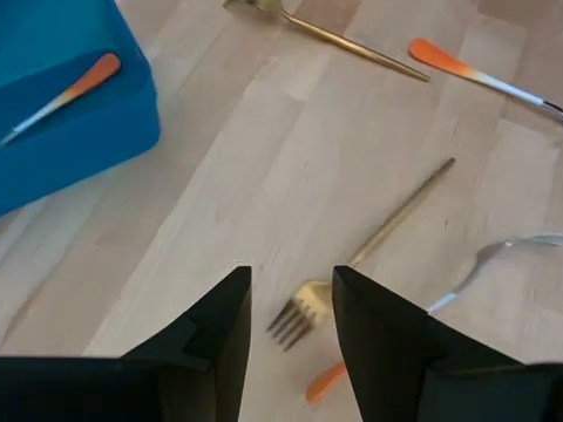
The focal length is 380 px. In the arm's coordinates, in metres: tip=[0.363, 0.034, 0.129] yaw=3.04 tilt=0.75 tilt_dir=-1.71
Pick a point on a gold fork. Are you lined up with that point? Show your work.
Gold fork: at (302, 311)
Where the gripper would land if it went straight down: (266, 330)
Error right in the picture ≈ 0.023 m
Error up in the picture ≈ 0.011 m
Picture right, in the arm's axes = (cos(yaw), sin(yaw)) = (cos(3.04), sin(3.04)) = (-0.995, 0.101)
Picture up, in the arm's axes = (-sin(yaw), cos(yaw)) = (-0.101, -0.995)
Move = error right × picture right + error up × picture up = 0.023 × (-0.995, 0.101) + 0.011 × (-0.101, -0.995) = (-0.024, -0.009) m
Goal = tip + move = (0.363, 0.034) + (-0.024, -0.009) = (0.339, 0.025) m
Length of the move = √((-0.024)² + (-0.009)²) = 0.026 m
Lined up (within 0.02 m)? 0.026 ≥ 0.02, so no
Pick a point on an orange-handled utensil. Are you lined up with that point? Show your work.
Orange-handled utensil: at (59, 100)
Where the gripper would land if it went straight down: (266, 330)
Error right in the picture ≈ -0.155 m
Error up in the picture ≈ 0.167 m
Picture right, in the arm's axes = (cos(yaw), sin(yaw)) = (cos(3.04), sin(3.04)) = (-0.995, 0.101)
Picture up, in the arm's axes = (-sin(yaw), cos(yaw)) = (-0.101, -0.995)
Move = error right × picture right + error up × picture up = -0.155 × (-0.995, 0.101) + 0.167 × (-0.101, -0.995) = (0.137, -0.182) m
Goal = tip + move = (0.363, 0.034) + (0.137, -0.182) = (0.500, -0.148) m
Length of the move = √(0.137² + (-0.182)²) = 0.228 m
Lined up (within 0.02 m)? 0.228 ≥ 0.02, so no
